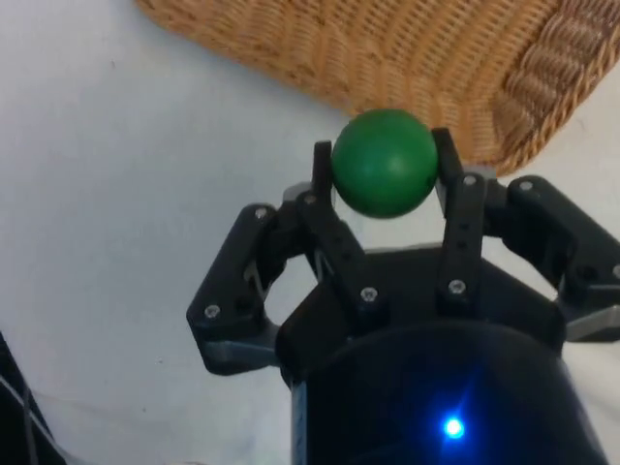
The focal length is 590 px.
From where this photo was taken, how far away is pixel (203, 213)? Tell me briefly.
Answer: 0.511 m or so.
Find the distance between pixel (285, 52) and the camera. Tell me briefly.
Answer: Somewhere near 0.373 m.
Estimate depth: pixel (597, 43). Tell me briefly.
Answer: Approximately 0.365 m.
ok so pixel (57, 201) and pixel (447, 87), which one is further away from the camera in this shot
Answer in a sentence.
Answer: It's pixel (57, 201).
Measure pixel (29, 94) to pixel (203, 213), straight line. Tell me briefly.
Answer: approx 0.160 m
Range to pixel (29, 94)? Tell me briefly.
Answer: Close to 0.448 m.
